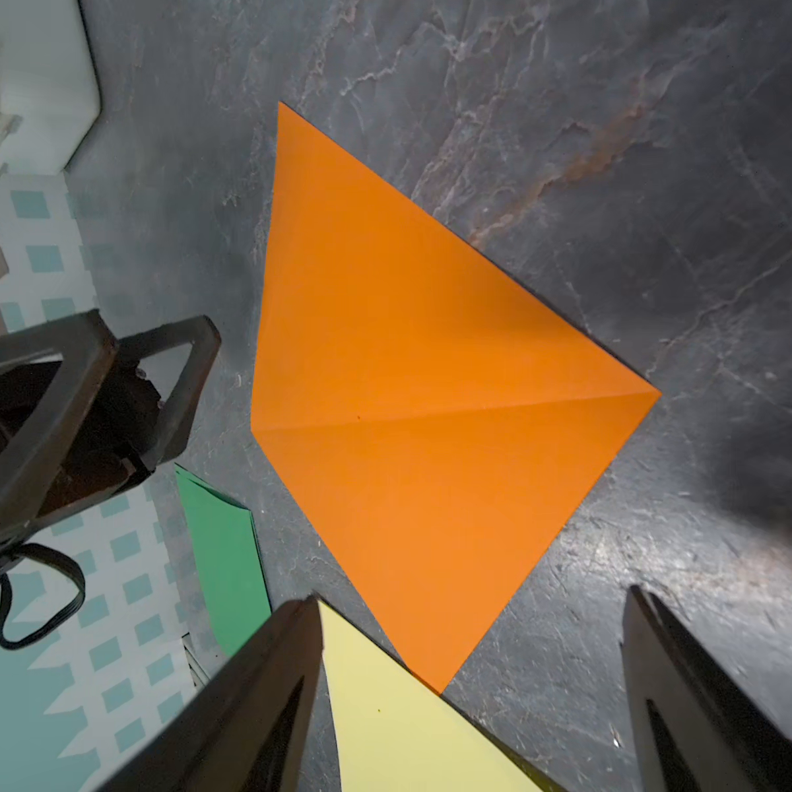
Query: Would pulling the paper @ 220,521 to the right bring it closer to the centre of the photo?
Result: yes
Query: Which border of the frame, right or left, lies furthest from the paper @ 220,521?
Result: right
